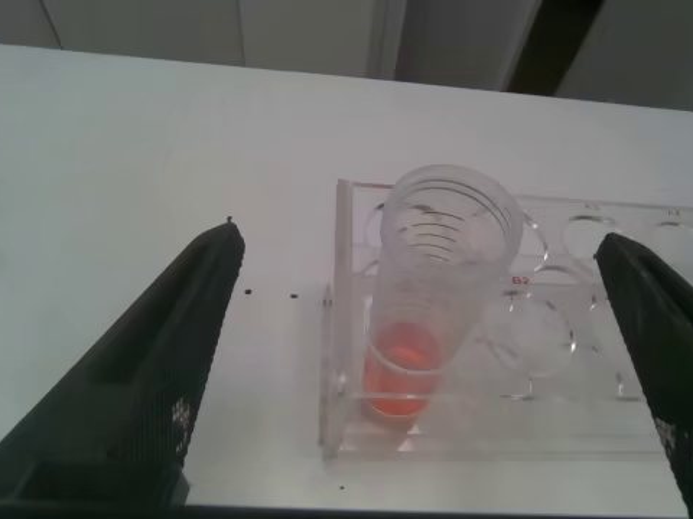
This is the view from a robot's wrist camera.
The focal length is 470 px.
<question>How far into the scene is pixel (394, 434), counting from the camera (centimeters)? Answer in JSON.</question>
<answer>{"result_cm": 18}</answer>
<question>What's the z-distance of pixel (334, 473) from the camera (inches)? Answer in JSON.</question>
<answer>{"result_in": 7}</answer>
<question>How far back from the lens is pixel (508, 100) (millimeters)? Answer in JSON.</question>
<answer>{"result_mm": 316}</answer>
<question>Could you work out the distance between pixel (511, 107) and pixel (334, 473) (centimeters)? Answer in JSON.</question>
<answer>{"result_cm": 26}</answer>
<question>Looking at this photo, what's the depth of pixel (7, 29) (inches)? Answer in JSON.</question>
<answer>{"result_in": 40}</answer>
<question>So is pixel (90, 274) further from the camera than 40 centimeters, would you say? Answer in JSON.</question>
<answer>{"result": false}</answer>
